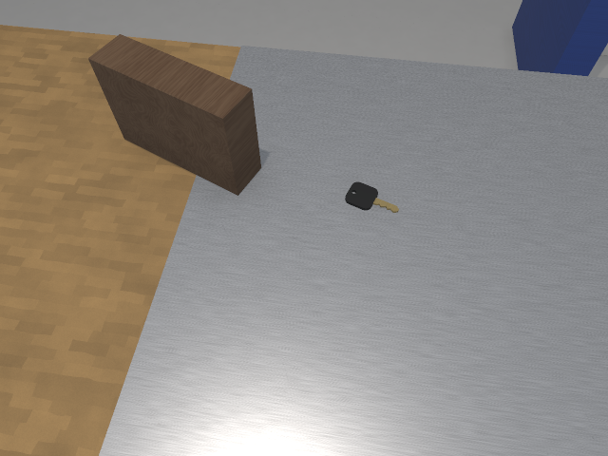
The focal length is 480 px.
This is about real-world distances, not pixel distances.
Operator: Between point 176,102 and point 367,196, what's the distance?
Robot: 17 cm
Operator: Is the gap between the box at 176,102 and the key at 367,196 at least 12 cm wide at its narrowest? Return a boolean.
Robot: false
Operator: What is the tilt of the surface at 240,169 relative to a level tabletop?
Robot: 90 degrees
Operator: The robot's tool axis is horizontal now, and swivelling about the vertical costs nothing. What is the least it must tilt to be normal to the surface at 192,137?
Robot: 0 degrees
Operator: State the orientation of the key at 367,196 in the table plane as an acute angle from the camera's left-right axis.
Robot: 28 degrees
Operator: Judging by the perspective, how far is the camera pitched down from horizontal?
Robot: 57 degrees
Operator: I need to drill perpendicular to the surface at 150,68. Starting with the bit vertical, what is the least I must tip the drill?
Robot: 0 degrees
